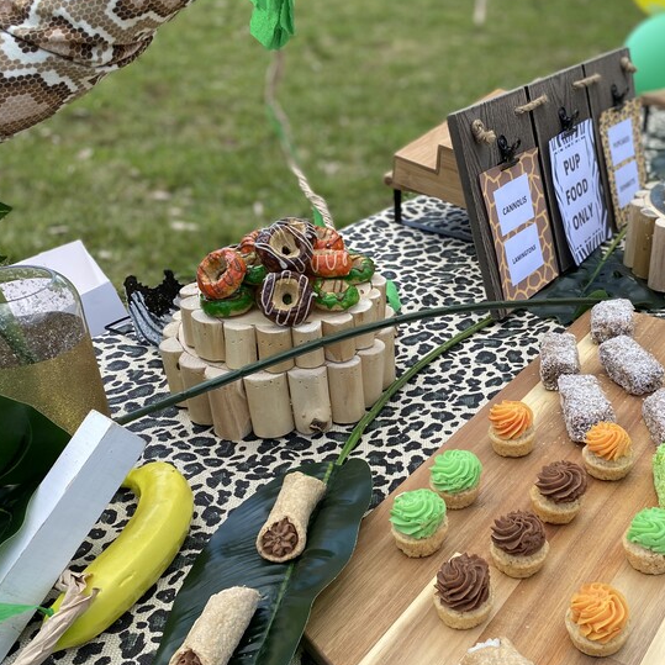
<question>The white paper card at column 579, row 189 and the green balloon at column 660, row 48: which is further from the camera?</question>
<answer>the green balloon</answer>
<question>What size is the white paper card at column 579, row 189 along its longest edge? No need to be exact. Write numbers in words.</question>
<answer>one hundred forty-nine millimetres</answer>
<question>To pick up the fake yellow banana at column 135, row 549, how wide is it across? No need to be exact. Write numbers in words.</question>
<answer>forty-three millimetres</answer>
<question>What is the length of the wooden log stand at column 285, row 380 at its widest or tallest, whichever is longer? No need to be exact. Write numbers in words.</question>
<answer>two hundred one millimetres</answer>
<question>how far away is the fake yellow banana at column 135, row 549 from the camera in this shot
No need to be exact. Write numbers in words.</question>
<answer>eight hundred thirty-three millimetres</answer>
